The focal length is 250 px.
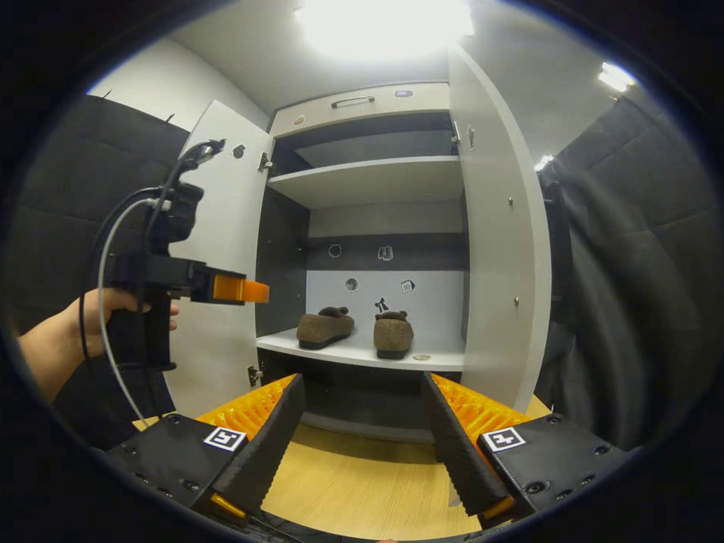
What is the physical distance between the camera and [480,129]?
0.724 feet

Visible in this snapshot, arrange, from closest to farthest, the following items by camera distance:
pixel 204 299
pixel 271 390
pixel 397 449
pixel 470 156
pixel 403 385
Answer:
pixel 271 390, pixel 204 299, pixel 470 156, pixel 397 449, pixel 403 385

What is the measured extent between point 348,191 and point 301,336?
429 mm

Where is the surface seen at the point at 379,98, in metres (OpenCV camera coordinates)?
(0.044, -0.512, 0.470)

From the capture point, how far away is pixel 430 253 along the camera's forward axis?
66.7 centimetres

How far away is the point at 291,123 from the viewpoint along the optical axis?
52.5cm

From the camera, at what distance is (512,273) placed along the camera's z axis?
182 mm

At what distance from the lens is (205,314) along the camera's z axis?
14.48 inches

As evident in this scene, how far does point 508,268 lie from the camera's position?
0.192m

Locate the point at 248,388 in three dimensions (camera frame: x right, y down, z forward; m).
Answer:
(-0.257, 0.294, 0.439)

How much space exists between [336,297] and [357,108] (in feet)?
2.026

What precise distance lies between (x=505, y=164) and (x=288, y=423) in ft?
0.898

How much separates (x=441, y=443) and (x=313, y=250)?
0.731 metres

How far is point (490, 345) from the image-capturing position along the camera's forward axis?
0.228 meters

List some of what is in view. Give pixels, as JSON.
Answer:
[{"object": "wooden floor", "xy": [348, 475]}]

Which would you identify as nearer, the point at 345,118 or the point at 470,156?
the point at 470,156

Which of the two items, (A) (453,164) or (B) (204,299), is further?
(A) (453,164)

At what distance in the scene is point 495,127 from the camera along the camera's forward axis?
0.552 feet
